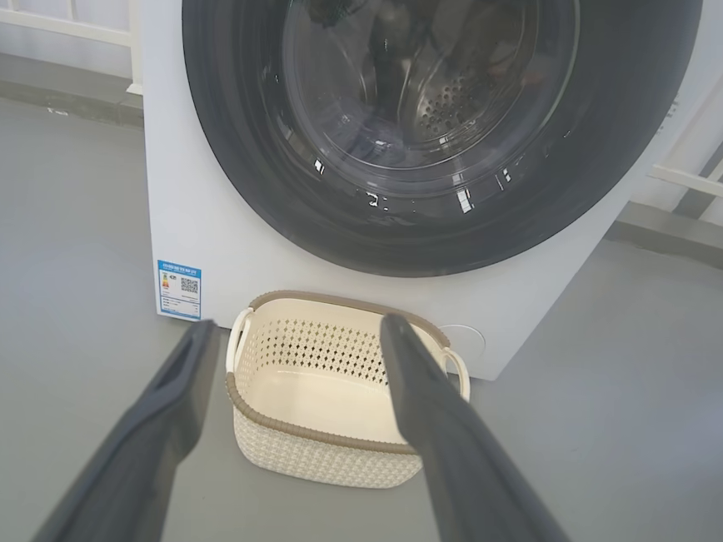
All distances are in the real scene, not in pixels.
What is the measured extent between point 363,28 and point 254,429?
42.9 centimetres

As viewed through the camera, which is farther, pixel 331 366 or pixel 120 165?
pixel 120 165

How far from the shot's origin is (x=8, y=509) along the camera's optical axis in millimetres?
378

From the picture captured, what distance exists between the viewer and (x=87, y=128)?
1.06 metres

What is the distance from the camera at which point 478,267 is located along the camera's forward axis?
50.8cm

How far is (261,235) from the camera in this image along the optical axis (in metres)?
0.52

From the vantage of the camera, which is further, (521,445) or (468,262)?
(521,445)

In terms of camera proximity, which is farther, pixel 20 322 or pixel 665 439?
pixel 665 439

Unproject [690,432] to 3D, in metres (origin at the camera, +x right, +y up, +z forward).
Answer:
(0.566, -0.279, 0.766)

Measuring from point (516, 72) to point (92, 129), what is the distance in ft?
3.71

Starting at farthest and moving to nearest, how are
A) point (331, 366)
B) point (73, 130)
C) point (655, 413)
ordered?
point (73, 130) > point (655, 413) > point (331, 366)

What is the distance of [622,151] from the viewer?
426 millimetres

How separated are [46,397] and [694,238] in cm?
177.4

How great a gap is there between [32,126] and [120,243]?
62.0 cm

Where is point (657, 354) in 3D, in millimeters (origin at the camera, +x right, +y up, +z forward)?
(625, -176, 940)

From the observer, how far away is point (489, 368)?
68.9cm

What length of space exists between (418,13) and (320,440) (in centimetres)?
43.4

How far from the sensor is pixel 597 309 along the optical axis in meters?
1.03

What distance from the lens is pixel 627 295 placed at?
113.0cm

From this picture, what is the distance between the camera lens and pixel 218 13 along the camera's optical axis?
1.115ft

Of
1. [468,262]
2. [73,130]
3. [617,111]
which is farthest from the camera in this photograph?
[73,130]

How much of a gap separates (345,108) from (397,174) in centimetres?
10.1

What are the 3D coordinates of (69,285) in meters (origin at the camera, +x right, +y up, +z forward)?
(-0.483, -0.027, 0.622)
